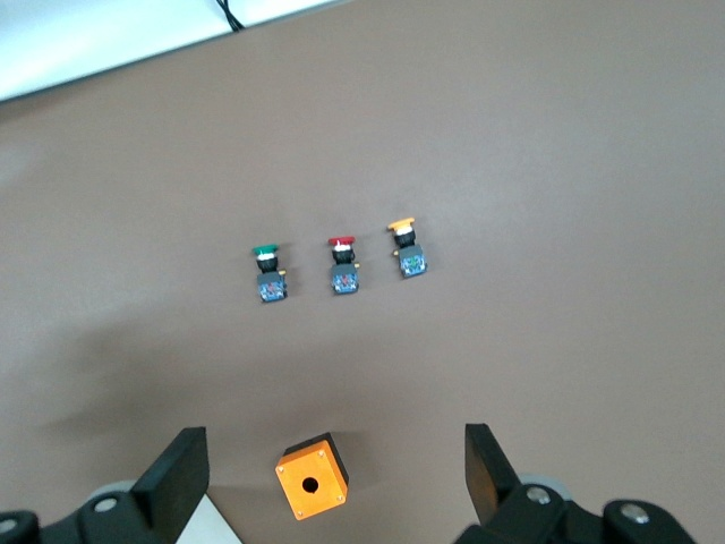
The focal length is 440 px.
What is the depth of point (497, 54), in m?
0.616
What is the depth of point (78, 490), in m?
0.656
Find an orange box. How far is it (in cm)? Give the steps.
Location: (310, 469)
Edges: (283, 489), (342, 464)
Size in pixels = sqrt((342 - 283)**2 + (489 - 464)**2) = 64 px
Physical size ~ 8.5 cm
Distance = focal length * physical size / size in pixels = 440 * 8.5 / 64 = 58.4 cm
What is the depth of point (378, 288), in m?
0.631
